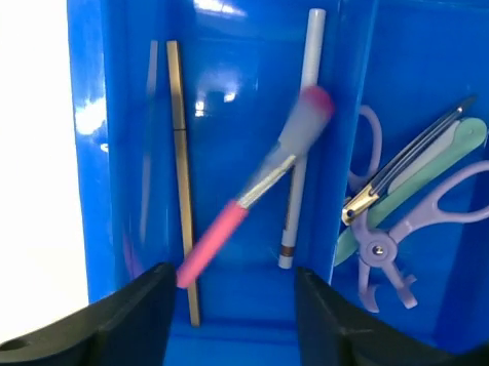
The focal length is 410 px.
the pink-handled brush @ column 249, row 190 sideways correction (cm; positive means right): +0.6
lateral gap from the jaws to the blue tray @ column 95, row 133 (cm; positive means right): -4.3
the blue tray @ column 95, row 133 forward distance from tips along the approach axis (cm): 2.2
the pink-handled brush @ column 249, row 190 forward separation from fingertips along the approach axis (cm): 5.3
